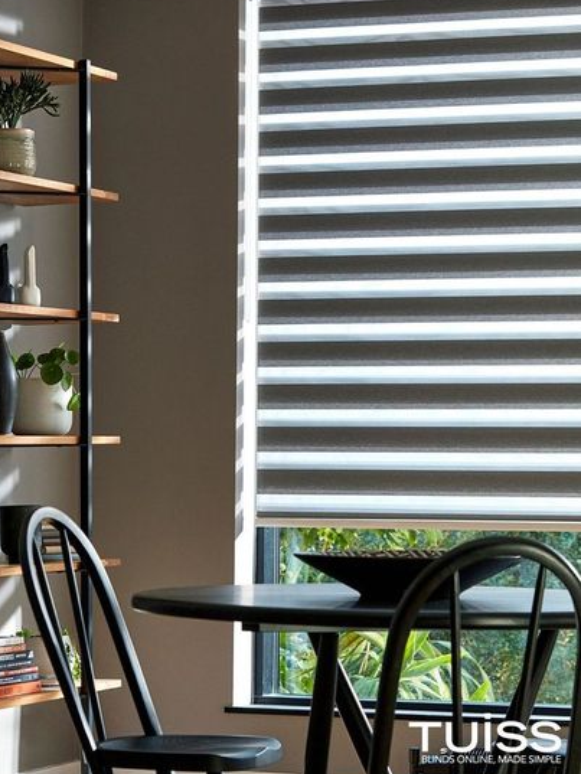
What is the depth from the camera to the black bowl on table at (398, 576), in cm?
272.7
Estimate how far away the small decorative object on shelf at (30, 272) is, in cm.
447.7
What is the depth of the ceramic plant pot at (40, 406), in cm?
447.3
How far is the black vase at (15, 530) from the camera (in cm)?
445.7
